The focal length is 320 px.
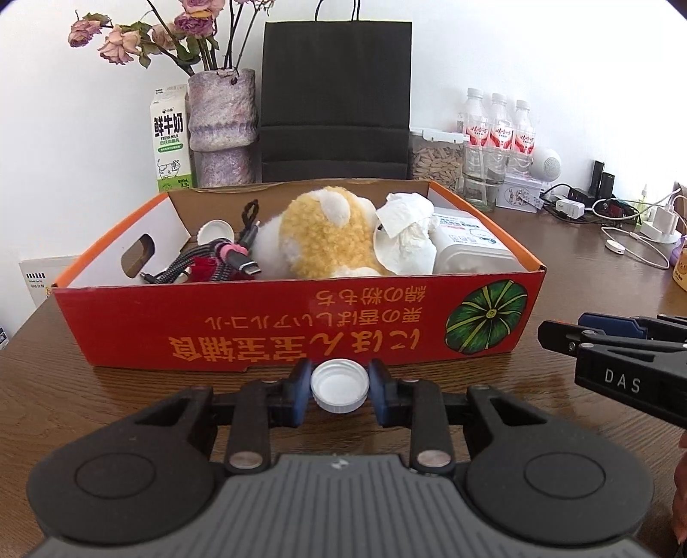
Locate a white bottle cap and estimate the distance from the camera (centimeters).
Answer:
(340, 385), 12.5 centimeters

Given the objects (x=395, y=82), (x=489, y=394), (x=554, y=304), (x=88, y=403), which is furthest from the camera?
(x=395, y=82)

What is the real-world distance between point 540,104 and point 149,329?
82.7 centimetres

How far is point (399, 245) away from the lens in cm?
19.0

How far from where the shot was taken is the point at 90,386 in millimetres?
172

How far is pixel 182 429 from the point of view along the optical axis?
67 mm

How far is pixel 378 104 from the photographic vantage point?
47.5 centimetres

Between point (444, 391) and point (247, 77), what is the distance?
1.848 feet

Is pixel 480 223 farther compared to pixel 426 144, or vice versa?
pixel 426 144

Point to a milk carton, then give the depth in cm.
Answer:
(170, 142), 50.4 cm

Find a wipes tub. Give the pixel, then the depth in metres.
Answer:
(468, 247), 0.196 metres

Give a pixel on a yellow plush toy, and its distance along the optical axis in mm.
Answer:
[326, 234], 188 mm

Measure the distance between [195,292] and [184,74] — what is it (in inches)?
24.86

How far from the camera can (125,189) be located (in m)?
0.632

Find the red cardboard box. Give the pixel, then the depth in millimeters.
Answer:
[301,331], 179 millimeters

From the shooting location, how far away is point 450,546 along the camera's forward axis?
3.5 cm

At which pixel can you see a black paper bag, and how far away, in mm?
[335, 103], 478 mm

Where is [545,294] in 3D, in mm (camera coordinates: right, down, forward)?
(214, 8, 287)

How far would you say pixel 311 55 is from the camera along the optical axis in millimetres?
437

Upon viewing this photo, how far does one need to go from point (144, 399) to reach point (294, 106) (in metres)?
0.491

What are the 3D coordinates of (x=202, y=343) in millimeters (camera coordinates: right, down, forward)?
(-83, 34, 179)

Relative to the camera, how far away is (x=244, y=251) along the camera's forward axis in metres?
0.219

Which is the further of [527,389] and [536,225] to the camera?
[536,225]
